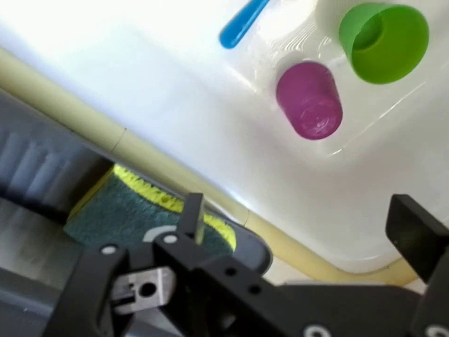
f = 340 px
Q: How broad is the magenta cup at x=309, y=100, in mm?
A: 65 millimetres, roughly.
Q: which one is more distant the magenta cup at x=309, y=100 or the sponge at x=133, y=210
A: The magenta cup lies farther out.
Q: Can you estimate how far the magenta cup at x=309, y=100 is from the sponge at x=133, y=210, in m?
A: 0.229 metres
